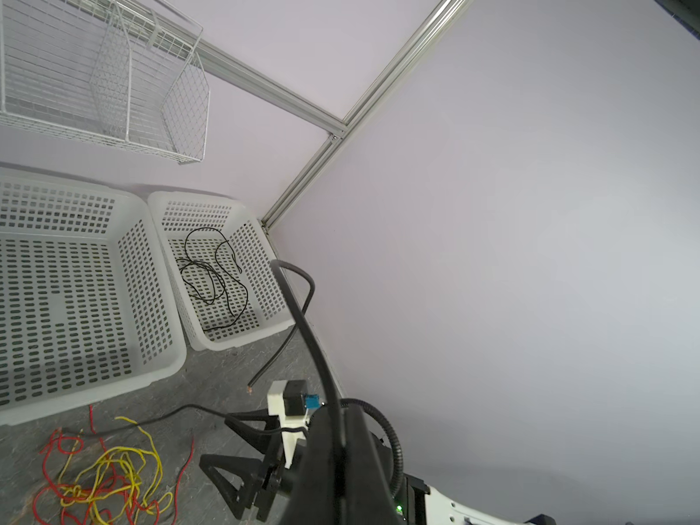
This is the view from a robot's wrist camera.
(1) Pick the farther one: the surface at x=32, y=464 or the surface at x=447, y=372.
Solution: surface at x=447, y=372
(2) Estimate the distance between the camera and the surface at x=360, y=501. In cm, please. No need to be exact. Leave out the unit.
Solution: 6
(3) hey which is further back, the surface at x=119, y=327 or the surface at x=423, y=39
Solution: surface at x=423, y=39
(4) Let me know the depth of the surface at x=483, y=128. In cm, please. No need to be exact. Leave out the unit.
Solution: 66
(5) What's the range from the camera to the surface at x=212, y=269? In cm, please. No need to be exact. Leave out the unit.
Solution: 71
